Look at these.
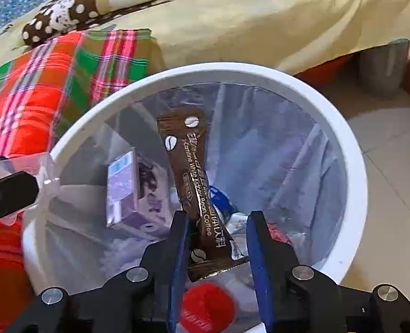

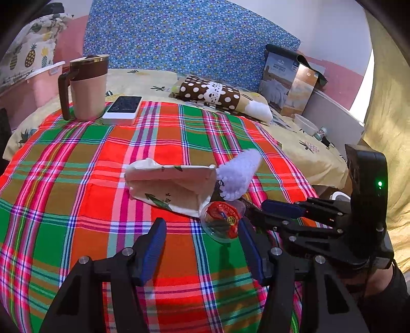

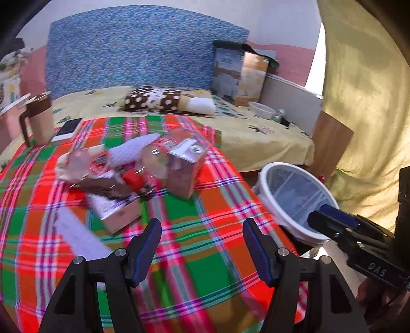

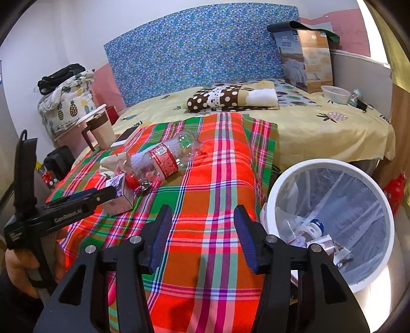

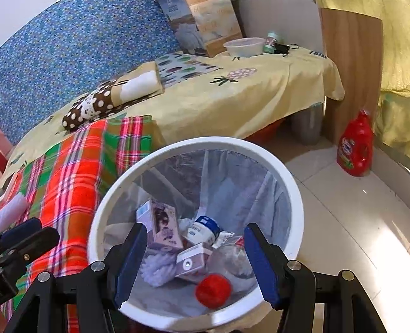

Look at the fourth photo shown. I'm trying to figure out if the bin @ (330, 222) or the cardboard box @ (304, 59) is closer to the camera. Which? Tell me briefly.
The bin sits closer.
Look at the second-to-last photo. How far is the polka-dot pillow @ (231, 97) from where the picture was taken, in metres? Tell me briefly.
Roughly 0.70 meters.
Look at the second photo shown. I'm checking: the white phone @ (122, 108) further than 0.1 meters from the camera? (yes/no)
yes
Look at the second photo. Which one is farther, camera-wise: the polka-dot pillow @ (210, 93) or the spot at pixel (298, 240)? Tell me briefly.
The polka-dot pillow @ (210, 93) is the more distant one.
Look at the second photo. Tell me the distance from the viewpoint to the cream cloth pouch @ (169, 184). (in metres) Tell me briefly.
Close to 0.16 meters.
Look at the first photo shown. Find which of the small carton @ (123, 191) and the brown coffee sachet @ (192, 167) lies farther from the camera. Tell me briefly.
That would be the small carton.
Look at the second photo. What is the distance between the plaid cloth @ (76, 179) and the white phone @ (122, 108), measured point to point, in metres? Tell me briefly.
I'd say 0.20 meters.
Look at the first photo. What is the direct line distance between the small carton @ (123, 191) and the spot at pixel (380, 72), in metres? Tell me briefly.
It comes to 0.86 meters.
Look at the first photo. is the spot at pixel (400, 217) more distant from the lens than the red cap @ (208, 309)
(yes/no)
yes
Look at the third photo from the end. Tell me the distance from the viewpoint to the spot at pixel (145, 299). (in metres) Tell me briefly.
Close to 0.11 meters.
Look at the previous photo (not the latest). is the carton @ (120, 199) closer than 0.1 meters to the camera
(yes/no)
no
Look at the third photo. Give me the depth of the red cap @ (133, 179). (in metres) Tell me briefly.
Roughly 0.19 meters.
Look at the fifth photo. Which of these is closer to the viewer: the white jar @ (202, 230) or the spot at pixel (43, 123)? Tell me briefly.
Closer: the white jar @ (202, 230)
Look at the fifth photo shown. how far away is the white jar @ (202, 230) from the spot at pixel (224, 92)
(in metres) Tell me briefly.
My estimate is 0.45 meters.
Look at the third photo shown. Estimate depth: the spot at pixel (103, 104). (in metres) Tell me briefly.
Roughly 0.74 meters from the viewpoint.
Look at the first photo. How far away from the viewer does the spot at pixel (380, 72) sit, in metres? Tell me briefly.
0.73 meters, roughly.
